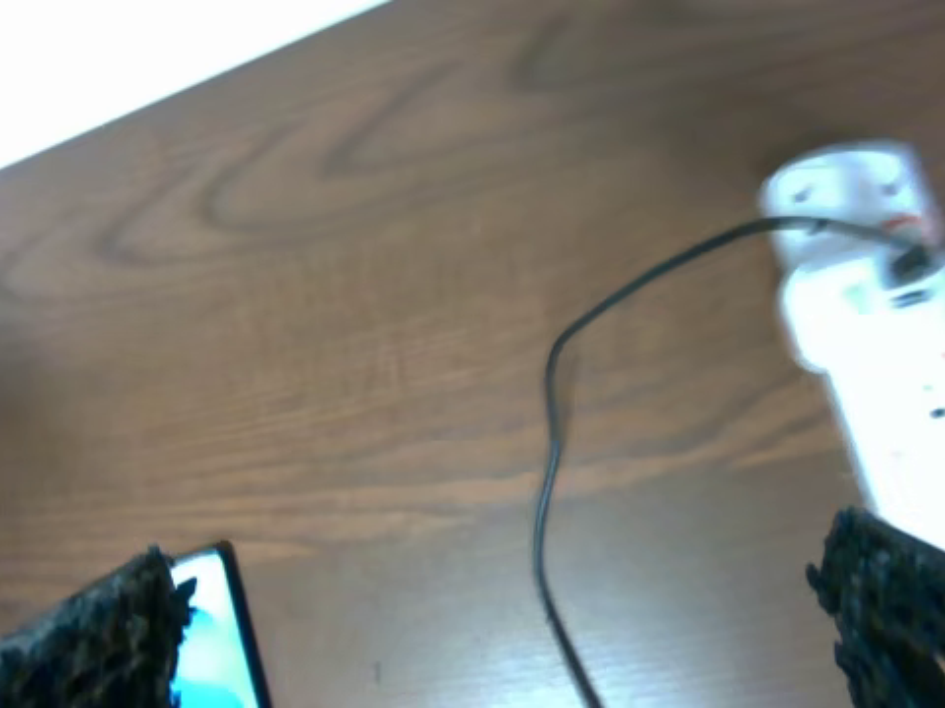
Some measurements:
What's the distance from my viewpoint to the phone at pixel (219, 677)?
[1] 1411 mm
[2] 2667 mm
[3] 747 mm
[4] 395 mm
[4]
Please report the left/right offset of the phone at pixel (219, 677) from the gripper.
[1] right: 160 mm
[2] left: 160 mm
[2]
I want to point straight at the phone at pixel (219, 677). In my camera view, up or down?
[1] down
[2] up
[1]
